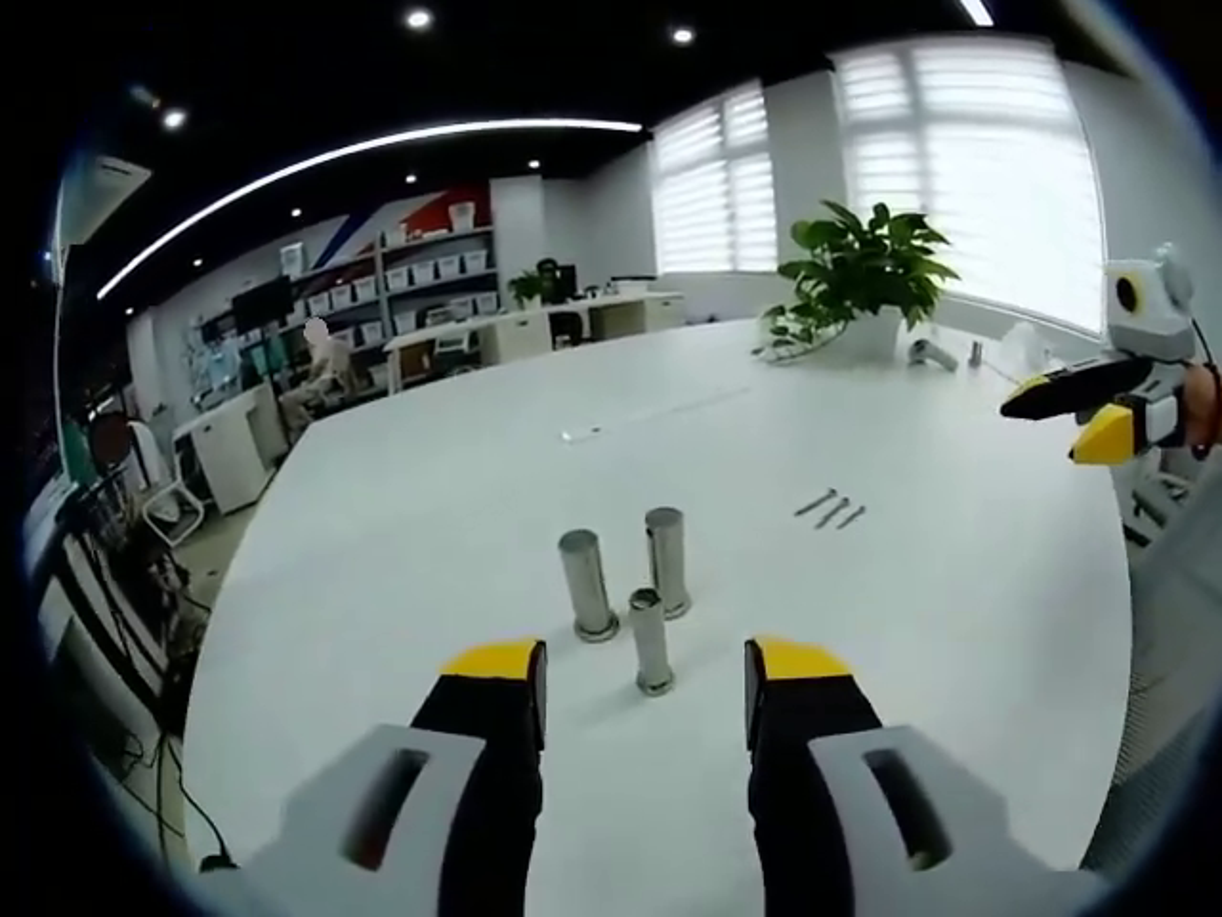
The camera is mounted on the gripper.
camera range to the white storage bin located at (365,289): 3808 millimeters
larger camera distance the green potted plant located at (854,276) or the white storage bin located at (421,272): the white storage bin
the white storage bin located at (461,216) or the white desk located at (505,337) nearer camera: the white desk
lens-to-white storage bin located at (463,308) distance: 4573 millimeters
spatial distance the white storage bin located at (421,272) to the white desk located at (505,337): 2646 millimeters
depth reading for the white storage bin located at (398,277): 3983 millimeters
